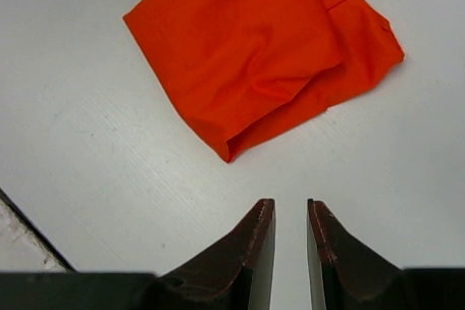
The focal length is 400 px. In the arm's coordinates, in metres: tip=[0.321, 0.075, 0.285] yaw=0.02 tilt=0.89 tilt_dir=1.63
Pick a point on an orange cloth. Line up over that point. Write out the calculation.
Orange cloth: at (257, 36)
Spot straight below the gripper: (307, 178)
Error right in the picture ≈ -0.048 m
Error up in the picture ≈ 0.145 m
Picture right, in the arm's axes = (cos(yaw), sin(yaw)) = (cos(0.02), sin(0.02)) = (1.000, 0.020)
Picture up, in the arm's axes = (-sin(yaw), cos(yaw)) = (-0.020, 1.000)
Move = error right × picture right + error up × picture up = -0.048 × (1.000, 0.020) + 0.145 × (-0.020, 1.000) = (-0.051, 0.144) m
New position = tip + move = (0.321, 0.075) + (-0.051, 0.144) = (0.270, 0.219) m
Distance to move = √((-0.051)² + 0.144²) = 0.153 m
Already lined up (within 0.02 m)? 0.153 ≥ 0.02, so no
